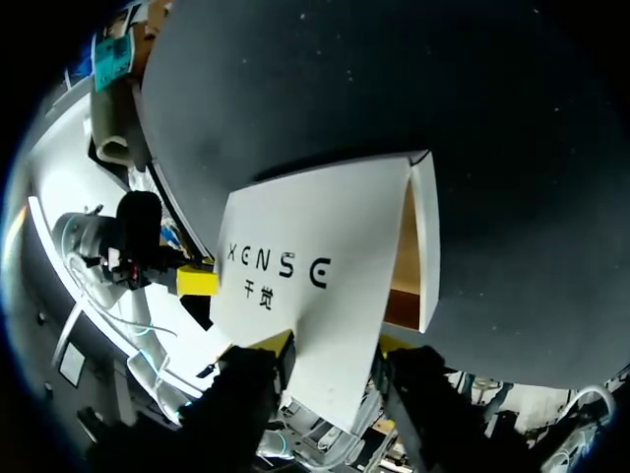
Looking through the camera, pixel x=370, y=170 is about 104 millimetres away.
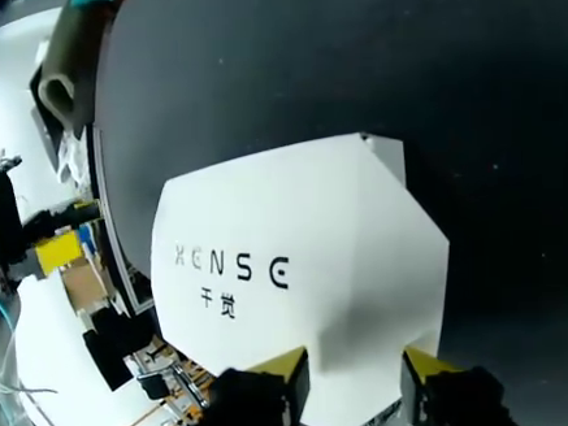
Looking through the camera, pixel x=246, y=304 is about 154 millimetres away.
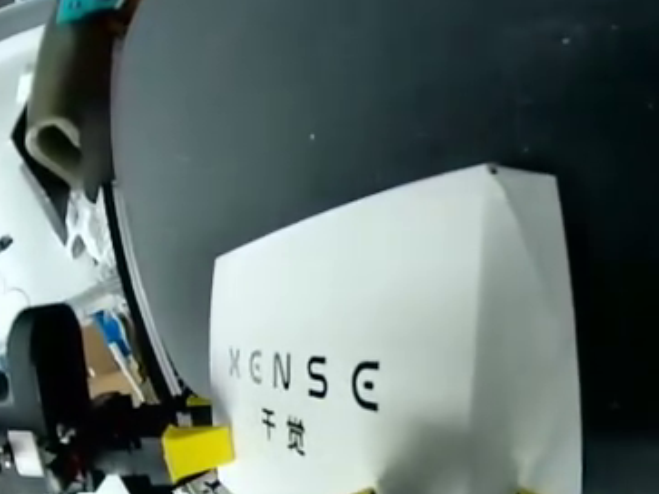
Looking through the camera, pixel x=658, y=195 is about 83 millimetres away.
